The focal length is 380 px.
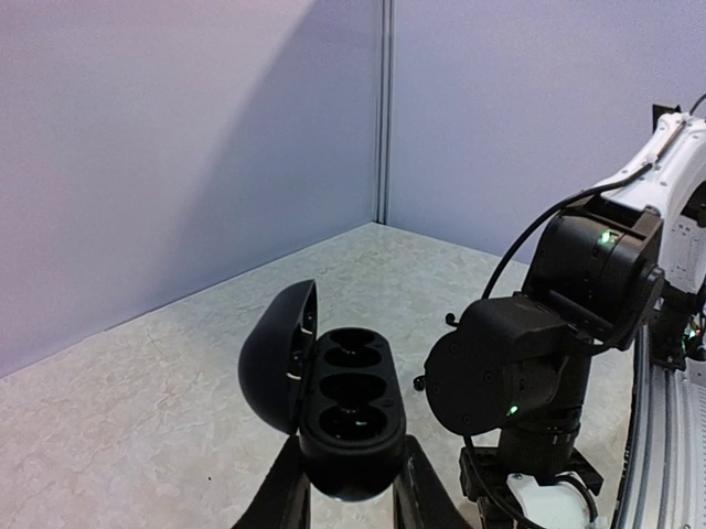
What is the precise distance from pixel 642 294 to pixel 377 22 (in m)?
0.960

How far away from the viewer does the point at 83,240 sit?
479 mm

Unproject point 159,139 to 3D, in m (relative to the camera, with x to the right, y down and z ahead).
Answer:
(-0.311, -0.195, 0.538)

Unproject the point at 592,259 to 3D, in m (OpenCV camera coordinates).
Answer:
(0.140, 0.000, 0.185)

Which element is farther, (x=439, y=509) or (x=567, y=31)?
(x=567, y=31)

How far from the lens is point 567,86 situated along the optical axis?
26.12 inches

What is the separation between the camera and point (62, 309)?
1.537ft

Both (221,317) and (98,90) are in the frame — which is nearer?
(98,90)

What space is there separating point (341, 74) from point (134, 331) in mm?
709

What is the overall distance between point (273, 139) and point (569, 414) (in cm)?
69.3

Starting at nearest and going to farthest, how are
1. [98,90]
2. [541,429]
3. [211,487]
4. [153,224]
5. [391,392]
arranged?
[391,392] < [541,429] < [211,487] < [98,90] < [153,224]

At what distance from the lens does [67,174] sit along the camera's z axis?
43.4 centimetres

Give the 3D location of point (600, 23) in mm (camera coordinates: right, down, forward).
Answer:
(531, -498, 562)

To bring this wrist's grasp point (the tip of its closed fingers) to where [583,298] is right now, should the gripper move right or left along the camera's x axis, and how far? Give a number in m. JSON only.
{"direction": "right", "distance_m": 0.138}

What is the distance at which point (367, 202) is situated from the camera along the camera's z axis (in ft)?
3.403

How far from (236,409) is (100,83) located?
49.9 cm

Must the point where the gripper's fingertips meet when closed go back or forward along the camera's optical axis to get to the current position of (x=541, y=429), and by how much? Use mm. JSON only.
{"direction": "forward", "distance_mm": 110}

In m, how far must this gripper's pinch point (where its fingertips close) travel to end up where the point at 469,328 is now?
0.107

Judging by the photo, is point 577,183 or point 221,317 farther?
point 577,183

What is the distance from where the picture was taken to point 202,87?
0.568m

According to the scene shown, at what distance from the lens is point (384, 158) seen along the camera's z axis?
3.362ft

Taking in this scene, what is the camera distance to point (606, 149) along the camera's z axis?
650 millimetres

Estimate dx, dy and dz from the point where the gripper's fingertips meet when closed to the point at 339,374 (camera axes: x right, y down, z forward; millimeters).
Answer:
(-3, -23, 2)

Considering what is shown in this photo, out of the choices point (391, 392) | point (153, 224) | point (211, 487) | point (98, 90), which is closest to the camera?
point (391, 392)

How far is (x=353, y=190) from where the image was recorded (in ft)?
3.192

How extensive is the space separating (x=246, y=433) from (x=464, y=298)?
444 millimetres

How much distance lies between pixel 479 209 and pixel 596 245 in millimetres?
744
